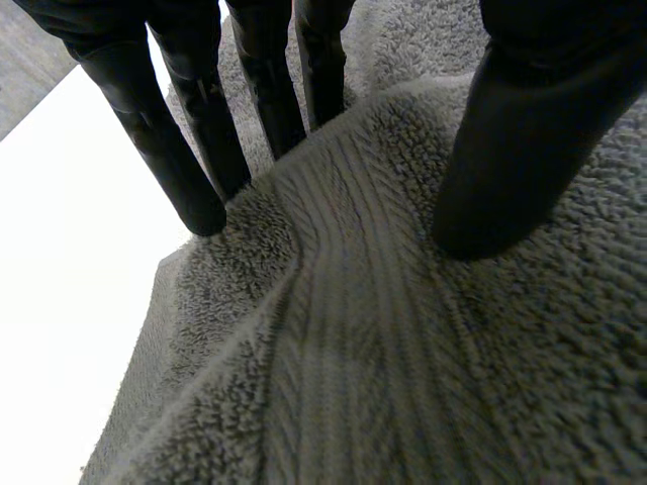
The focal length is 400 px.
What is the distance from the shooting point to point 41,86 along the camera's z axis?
0.519 meters

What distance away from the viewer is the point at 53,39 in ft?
1.693

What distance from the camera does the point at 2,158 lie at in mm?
433

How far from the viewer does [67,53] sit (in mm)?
530

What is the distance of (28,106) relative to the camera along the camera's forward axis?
0.515 m
